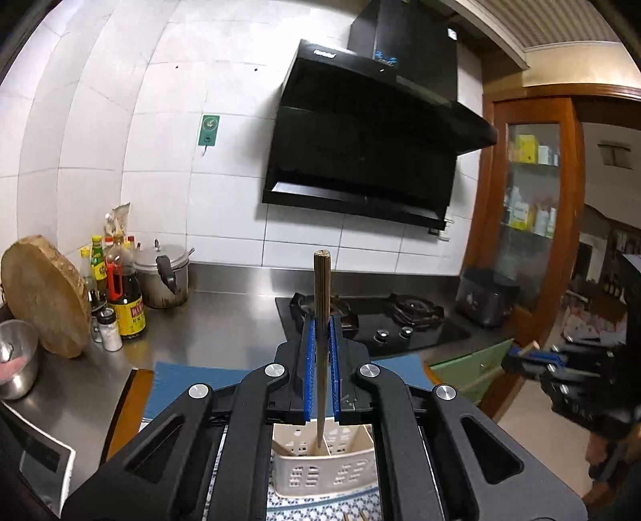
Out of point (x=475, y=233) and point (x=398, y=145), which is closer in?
Point (x=398, y=145)
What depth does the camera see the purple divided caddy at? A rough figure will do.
I can't find the purple divided caddy in this picture.
